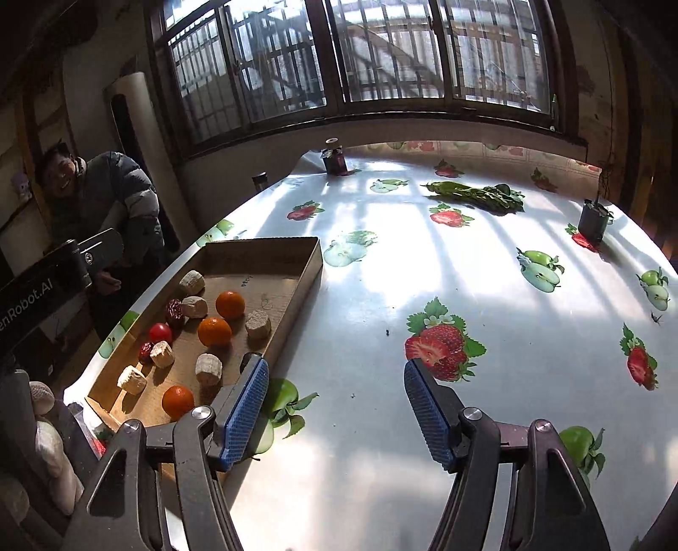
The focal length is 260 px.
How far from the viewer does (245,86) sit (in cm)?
121.3

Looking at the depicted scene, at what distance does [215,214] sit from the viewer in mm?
1829

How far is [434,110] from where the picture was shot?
100.9 cm

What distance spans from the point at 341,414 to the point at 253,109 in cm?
182.6

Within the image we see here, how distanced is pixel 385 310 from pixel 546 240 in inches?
11.58

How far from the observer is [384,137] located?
1111mm

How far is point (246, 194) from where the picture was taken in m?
1.62

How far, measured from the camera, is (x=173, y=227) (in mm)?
1620

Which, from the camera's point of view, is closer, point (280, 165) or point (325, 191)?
point (325, 191)

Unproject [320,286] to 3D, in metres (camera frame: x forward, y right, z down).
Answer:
(0.304, -0.017, -0.007)

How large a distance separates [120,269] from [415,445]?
1112 mm

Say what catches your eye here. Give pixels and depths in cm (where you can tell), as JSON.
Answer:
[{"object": "shallow cardboard tray", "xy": [312, 265], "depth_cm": 29.4}, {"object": "dark box", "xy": [593, 221]}, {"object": "small dark jar", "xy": [335, 161], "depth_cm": 62.3}, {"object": "glossy fruit-print cloth", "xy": [424, 263], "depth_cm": 30.2}, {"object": "red tomato", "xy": [160, 332], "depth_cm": 25.3}]

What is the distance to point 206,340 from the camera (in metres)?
0.23

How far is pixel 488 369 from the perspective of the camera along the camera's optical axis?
0.19m

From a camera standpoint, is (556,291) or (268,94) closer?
(556,291)

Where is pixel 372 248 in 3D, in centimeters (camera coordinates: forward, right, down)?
(34.4, 5.0, -6.0)

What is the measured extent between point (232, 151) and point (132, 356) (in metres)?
1.59

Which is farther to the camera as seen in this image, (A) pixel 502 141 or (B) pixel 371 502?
(A) pixel 502 141
